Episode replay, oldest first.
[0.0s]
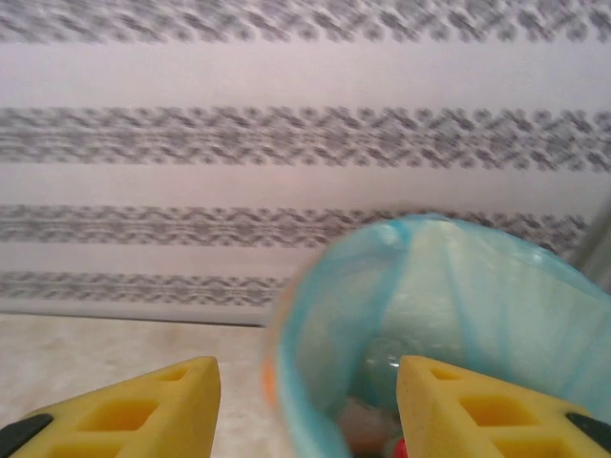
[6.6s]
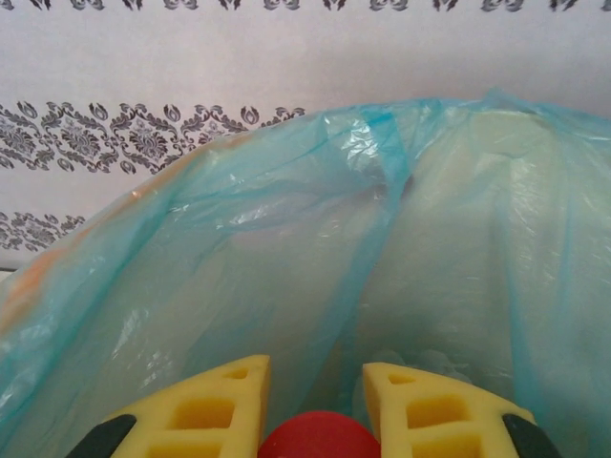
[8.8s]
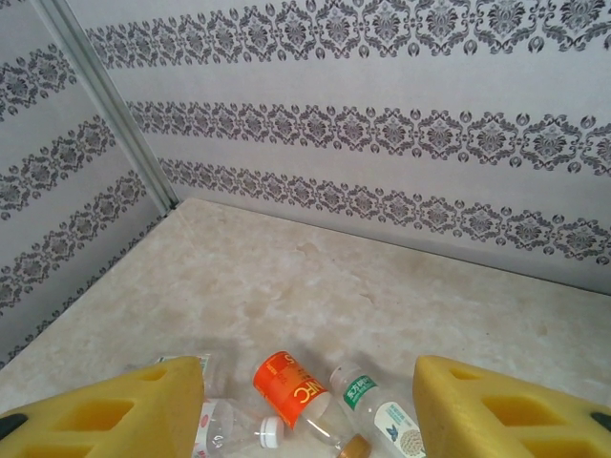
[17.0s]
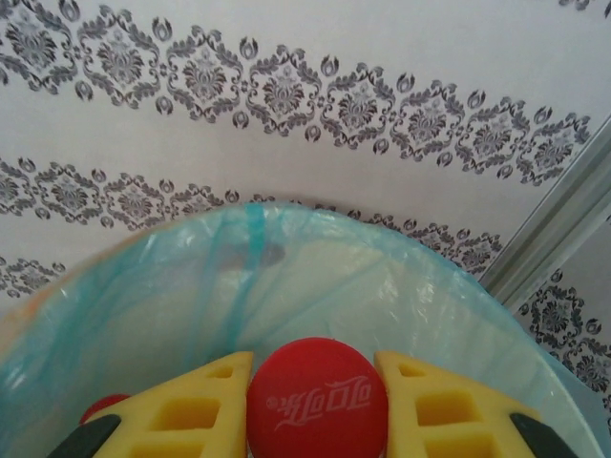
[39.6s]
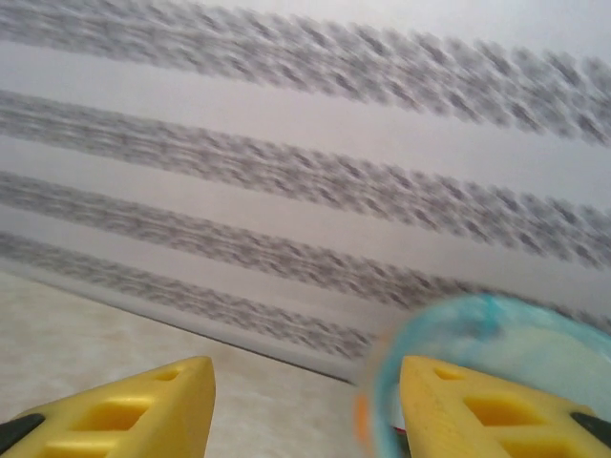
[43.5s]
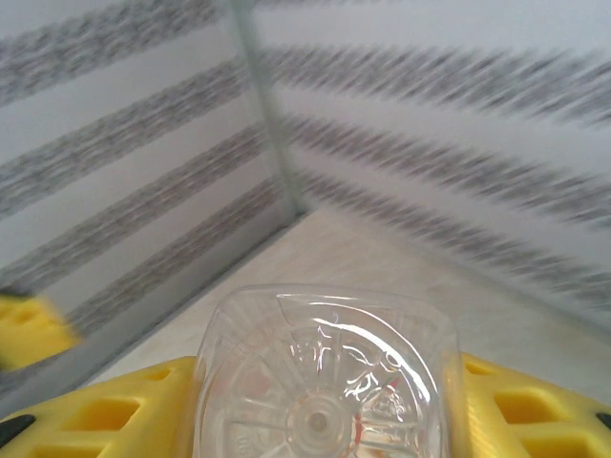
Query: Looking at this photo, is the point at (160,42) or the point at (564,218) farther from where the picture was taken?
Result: the point at (160,42)
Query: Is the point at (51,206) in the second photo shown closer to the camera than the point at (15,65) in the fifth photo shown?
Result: yes
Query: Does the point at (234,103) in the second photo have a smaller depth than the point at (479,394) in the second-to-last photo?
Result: no
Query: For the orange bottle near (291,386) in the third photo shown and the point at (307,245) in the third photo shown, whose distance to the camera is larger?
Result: the point at (307,245) in the third photo shown
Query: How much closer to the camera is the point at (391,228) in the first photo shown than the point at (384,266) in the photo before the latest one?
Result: 14.4 cm
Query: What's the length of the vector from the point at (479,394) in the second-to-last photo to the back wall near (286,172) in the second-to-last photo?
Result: 41.5 cm
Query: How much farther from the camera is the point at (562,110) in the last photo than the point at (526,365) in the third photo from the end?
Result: 20.9 cm
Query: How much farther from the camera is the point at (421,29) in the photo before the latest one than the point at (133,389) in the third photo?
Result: 27.9 cm
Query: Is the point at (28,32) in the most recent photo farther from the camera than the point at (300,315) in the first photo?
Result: yes
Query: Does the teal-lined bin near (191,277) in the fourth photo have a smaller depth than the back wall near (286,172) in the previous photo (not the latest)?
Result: yes
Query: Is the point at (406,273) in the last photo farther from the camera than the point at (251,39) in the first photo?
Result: yes
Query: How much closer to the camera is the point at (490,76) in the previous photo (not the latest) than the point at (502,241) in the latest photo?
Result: 22.1 cm
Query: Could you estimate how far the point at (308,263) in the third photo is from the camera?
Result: 64.2 cm
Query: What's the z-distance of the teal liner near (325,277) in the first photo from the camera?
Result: 31.7 cm
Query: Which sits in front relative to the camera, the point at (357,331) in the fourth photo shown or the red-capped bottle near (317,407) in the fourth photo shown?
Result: the red-capped bottle near (317,407) in the fourth photo shown
